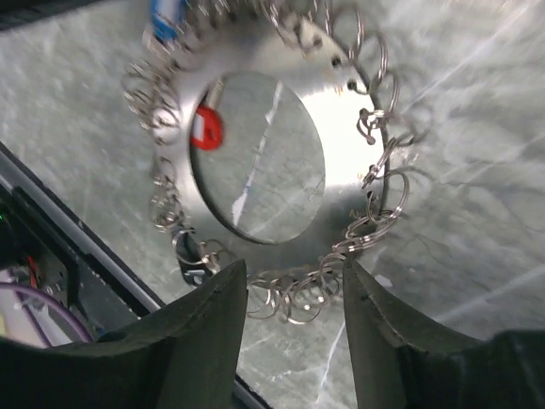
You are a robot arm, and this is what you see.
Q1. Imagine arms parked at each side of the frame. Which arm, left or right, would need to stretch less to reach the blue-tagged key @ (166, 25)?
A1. Left

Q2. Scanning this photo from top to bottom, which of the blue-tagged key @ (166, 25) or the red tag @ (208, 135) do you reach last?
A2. The red tag

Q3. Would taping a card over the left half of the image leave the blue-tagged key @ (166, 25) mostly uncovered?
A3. No

